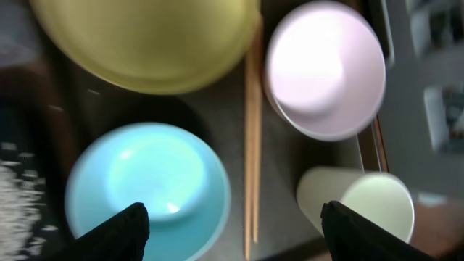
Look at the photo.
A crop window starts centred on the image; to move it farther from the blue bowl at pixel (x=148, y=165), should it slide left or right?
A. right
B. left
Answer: A
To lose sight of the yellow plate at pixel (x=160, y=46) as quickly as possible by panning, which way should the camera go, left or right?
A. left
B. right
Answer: B
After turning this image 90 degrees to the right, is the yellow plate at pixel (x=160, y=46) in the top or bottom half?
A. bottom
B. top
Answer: B
